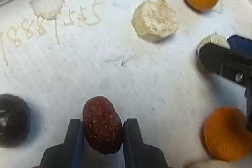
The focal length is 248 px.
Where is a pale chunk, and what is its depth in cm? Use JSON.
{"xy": [154, 25], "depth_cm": 15.5}
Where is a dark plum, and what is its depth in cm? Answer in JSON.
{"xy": [8, 119], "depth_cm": 10.4}
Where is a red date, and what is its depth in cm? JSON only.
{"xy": [102, 124], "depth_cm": 11.7}
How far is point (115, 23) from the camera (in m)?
0.162
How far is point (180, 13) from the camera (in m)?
0.185
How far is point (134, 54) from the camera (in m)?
0.157
